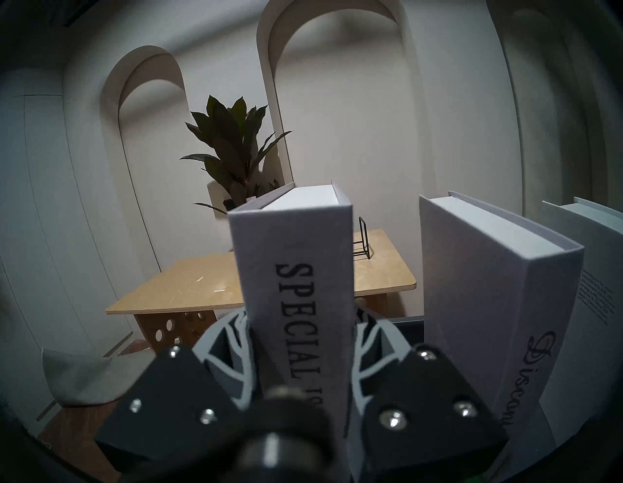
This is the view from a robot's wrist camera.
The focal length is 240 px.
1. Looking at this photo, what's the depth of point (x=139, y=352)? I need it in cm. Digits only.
151.1
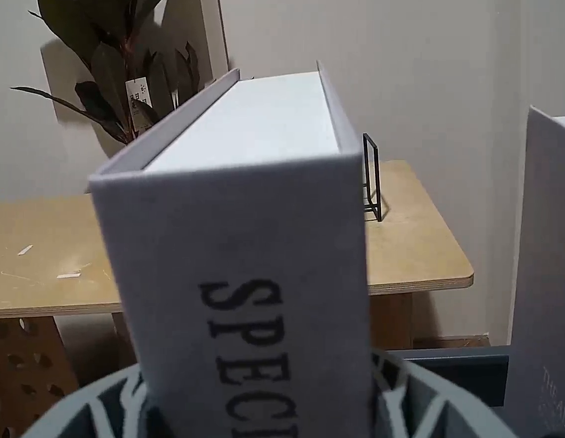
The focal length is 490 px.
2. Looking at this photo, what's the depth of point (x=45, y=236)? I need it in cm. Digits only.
104.5
